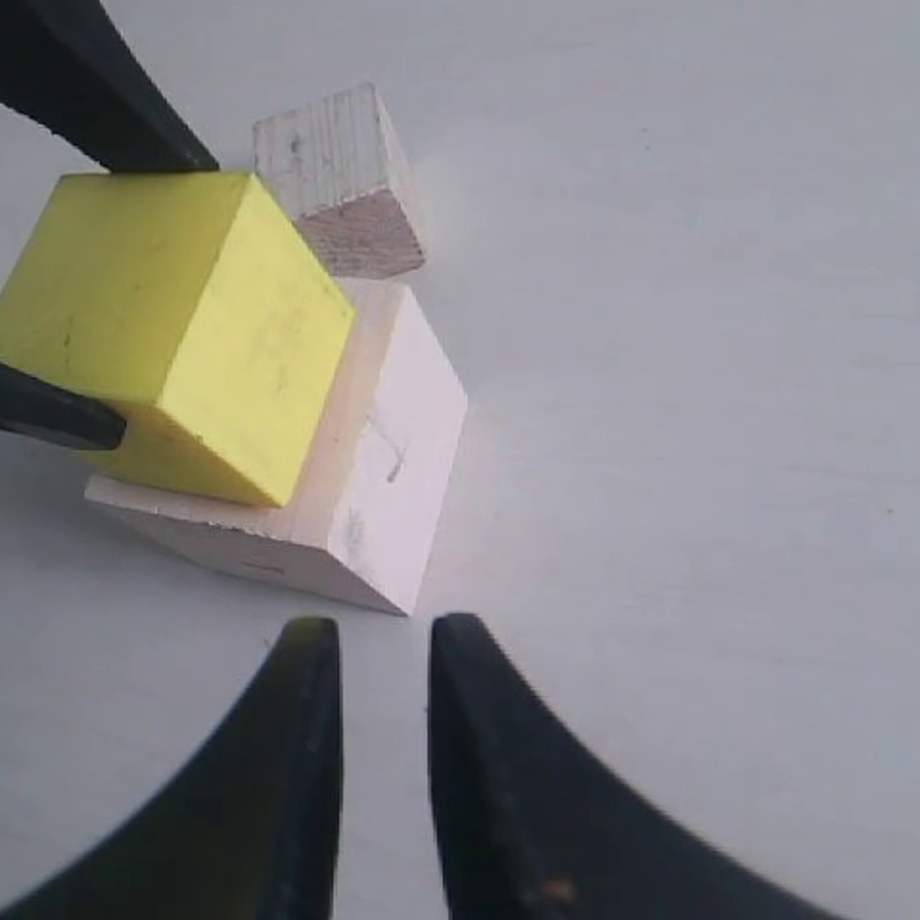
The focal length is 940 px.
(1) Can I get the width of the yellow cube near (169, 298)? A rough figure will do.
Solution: 3 inches
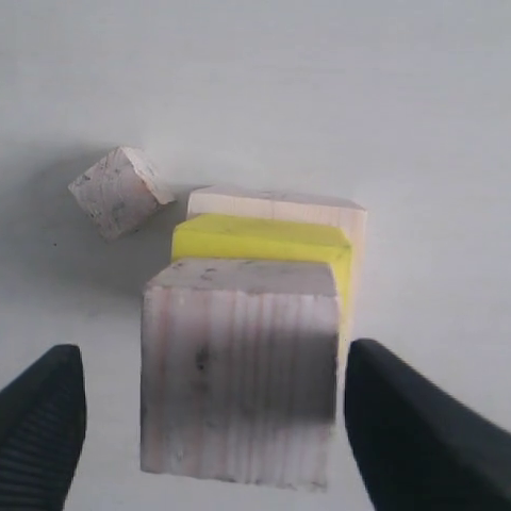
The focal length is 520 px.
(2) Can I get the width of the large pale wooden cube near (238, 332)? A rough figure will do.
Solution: 2 inches
